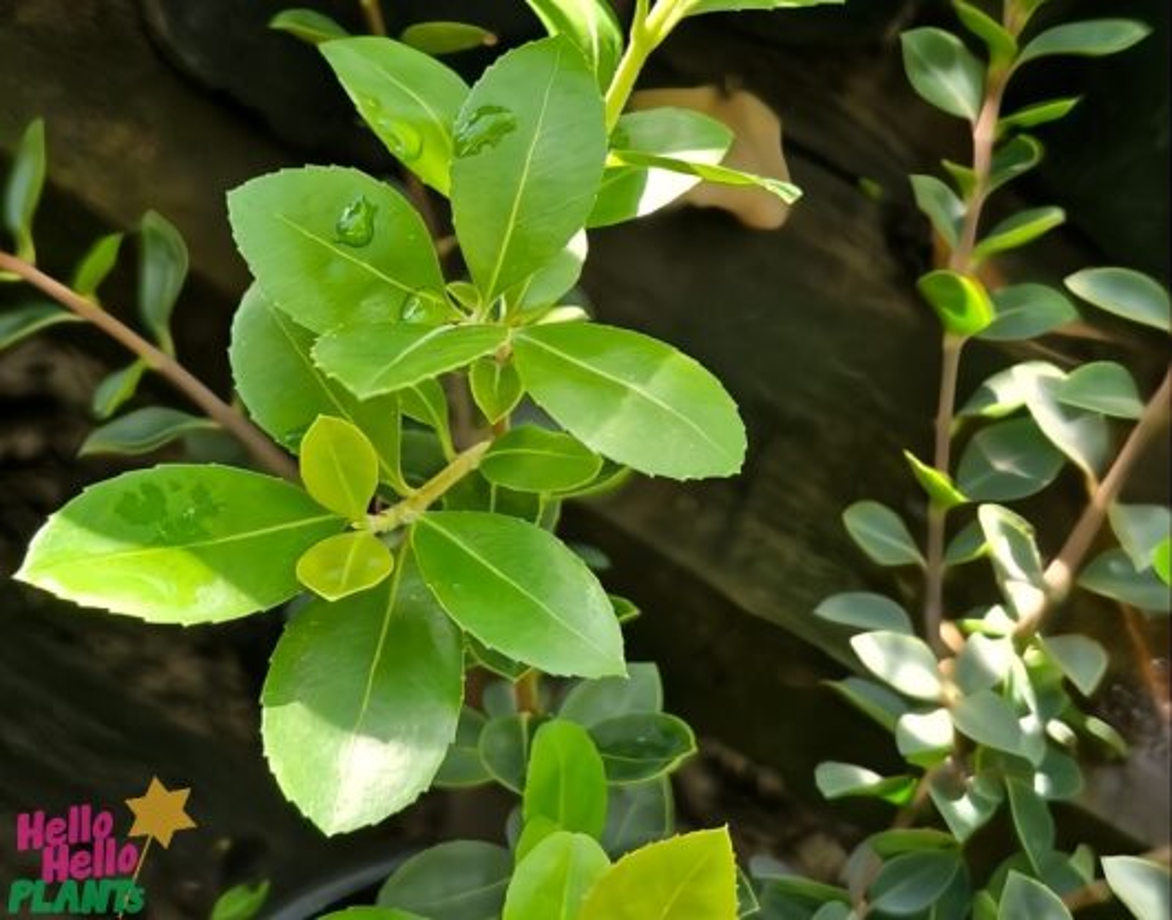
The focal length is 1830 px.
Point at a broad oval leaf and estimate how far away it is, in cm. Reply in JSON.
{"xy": [180, 545], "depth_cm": 28.8}
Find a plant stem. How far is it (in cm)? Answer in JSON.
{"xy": [430, 489], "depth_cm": 31.4}
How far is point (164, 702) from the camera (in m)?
0.426
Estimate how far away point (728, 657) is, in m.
0.462
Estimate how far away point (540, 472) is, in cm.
31.8
